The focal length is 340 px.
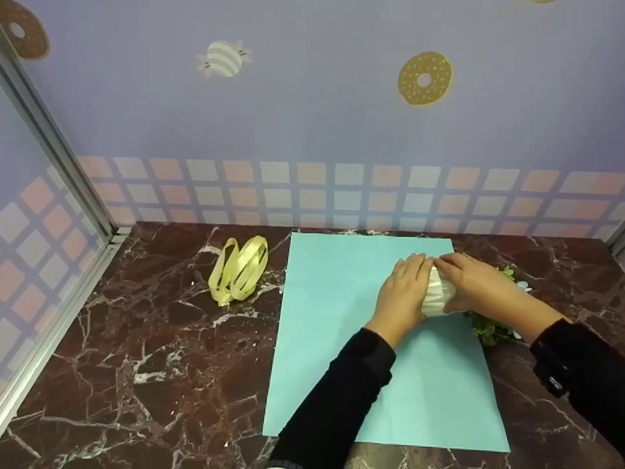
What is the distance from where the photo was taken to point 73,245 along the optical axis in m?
0.771

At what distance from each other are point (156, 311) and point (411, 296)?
1.570ft

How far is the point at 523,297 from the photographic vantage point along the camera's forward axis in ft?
1.495

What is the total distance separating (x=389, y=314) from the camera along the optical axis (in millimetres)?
519

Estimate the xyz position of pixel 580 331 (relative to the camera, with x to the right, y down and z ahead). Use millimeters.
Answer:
(311, 112, 387)

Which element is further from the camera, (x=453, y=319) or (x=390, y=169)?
(x=390, y=169)

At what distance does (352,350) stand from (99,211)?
27.16 inches

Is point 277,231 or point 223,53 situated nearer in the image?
point 223,53

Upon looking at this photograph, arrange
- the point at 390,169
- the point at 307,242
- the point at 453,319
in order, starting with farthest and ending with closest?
1. the point at 307,242
2. the point at 390,169
3. the point at 453,319

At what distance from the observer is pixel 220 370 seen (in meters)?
0.580

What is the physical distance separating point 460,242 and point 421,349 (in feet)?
0.979

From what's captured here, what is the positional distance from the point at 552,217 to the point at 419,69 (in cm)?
46.9

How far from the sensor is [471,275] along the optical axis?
504 millimetres

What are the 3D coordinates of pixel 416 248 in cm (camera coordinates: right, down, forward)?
(23.7, 3.2, 77.3)

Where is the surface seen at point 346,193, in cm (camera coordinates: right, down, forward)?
(7.5, -8.9, 75.0)

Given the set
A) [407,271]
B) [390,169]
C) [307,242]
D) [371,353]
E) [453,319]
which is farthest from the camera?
[307,242]

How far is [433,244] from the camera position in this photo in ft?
2.536

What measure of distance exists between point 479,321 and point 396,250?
0.240 meters

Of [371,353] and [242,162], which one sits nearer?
[371,353]

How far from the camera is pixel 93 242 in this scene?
833 mm

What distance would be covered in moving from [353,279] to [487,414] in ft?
1.056

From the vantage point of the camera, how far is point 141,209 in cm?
83.1

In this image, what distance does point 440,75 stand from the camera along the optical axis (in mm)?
570
